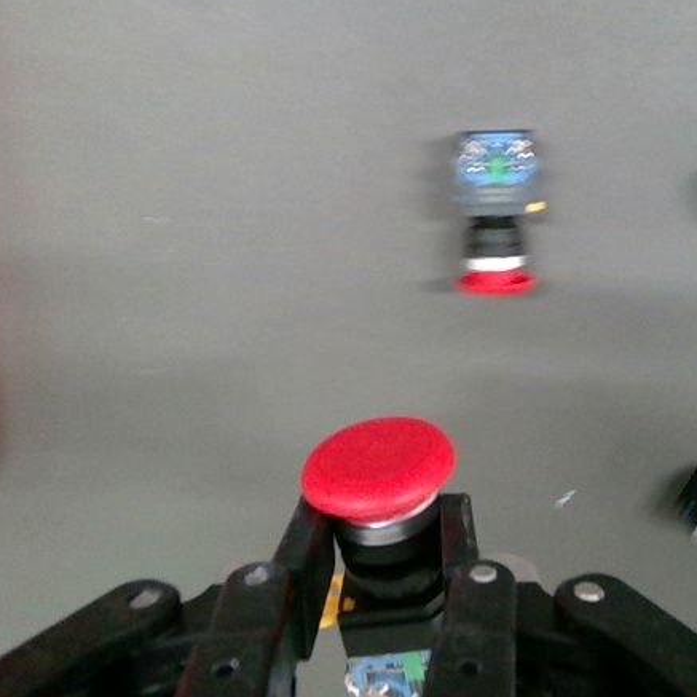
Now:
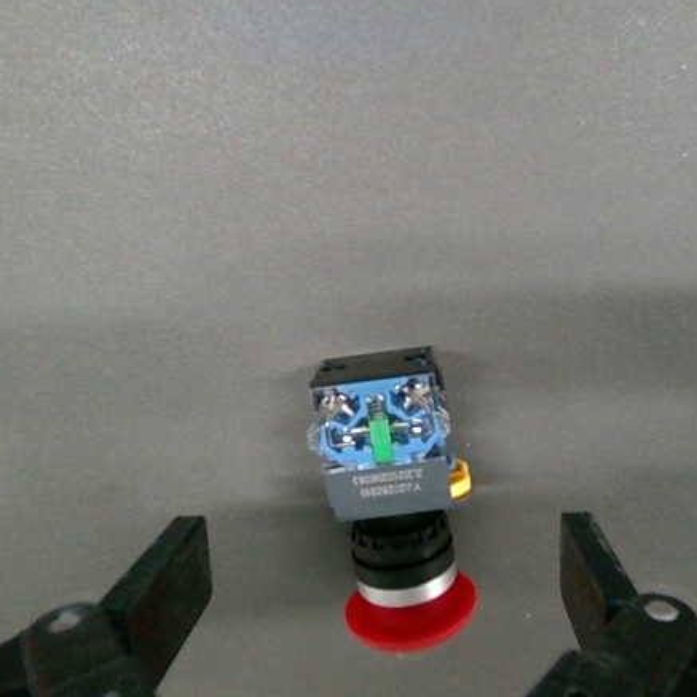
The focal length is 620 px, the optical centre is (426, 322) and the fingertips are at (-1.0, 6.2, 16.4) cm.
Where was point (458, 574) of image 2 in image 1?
[525, 263]
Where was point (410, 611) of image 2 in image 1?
[495, 274]
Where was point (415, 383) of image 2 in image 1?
[521, 140]
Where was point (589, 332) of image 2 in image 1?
[618, 134]
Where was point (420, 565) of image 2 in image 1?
[504, 247]
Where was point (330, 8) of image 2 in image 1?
out of view
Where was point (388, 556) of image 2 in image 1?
[488, 239]
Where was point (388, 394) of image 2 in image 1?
[504, 144]
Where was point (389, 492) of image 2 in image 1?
[494, 200]
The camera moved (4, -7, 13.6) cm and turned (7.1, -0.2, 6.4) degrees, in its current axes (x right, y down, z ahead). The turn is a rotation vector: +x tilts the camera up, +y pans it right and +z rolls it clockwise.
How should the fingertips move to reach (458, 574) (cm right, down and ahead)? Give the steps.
Same point in image 1: (525, 263)
Lens distortion: small
Without the rotation = (525, 263) rotated by (-7.1, 0.2, -6.4) degrees = (524, 329)
Shift in y = 329 - 574 = -245 px
Pixels from centre = 329 - 322 = 7 px
Depth = (focal length × move down - pixels from centre × move ahead) / shift = (620 × (-7) - 7 × 13.6) / (-245) = (-4340 - 95.2) / (-245) = -4435.2 / (-245) = 18.1 cm
Right of the camera = (x - centre x) × depth / focal length = (458 - 426) × 18.1 / 620 = 0.9 cm
Down from the camera = (y - centre y) × depth / focal length = (574 - 322) × 18.1 / 620 = 7.4 cm
From the fingertips = (right, down, depth) - fingertips = (0.9, 7.4, 18.1) - (-1.0, 6.2, 16.4) = (1.9, 1.2, 1.7) cm
Would the fingertips close on that exact spot? no
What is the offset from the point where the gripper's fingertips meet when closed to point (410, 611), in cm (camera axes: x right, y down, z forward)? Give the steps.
Same point in image 1: (495, 274)
Lens distortion: small
Without the rotation = (495, 274) rotated by (-7.1, 0.2, -6.4) degrees = (496, 343)
Shift in y = 343 - 611 = -268 px
Pixels from centre = 343 - 322 = 21 px
Depth = (focal length × move down - pixels from centre × move ahead) / shift = (620 × (-7) - 21 × 13.6) / (-268) = (-4340 - 285.6) / (-268) = -4625.6 / (-268) = 17.3 cm
Right of the camera = (x - centre x) × depth / focal length = (410 - 426) × 17.3 / 620 = -0.4 cm
Down from the camera = (y - centre y) × depth / focal length = (611 - 322) × 17.3 / 620 = 8.1 cm
From the fingertips = (right, down, depth) - fingertips = (-0.4, 8.1, 17.3) - (-1.0, 6.2, 16.4) = (0.6, 1.9, 0.9) cm
Would the fingertips close on that exact spot? no
